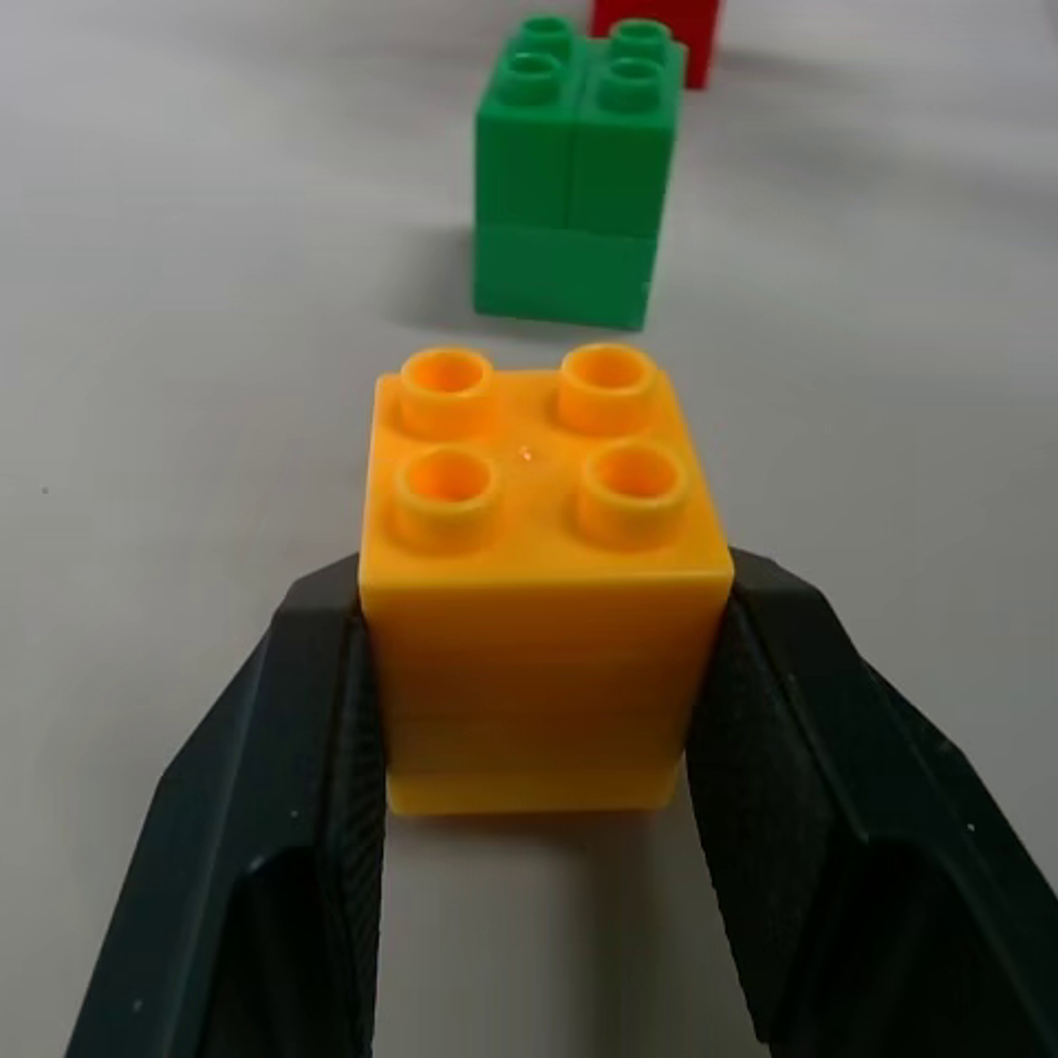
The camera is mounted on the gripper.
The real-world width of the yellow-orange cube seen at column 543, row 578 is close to 3.2 cm.
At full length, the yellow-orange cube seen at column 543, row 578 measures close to 4.8 cm.
